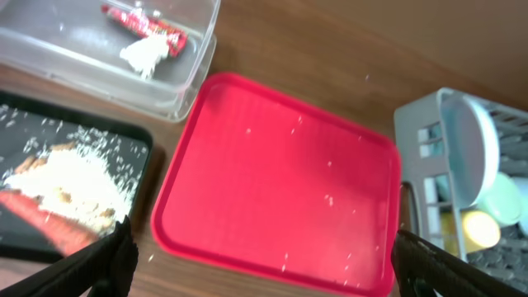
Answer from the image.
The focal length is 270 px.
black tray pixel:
column 124, row 135
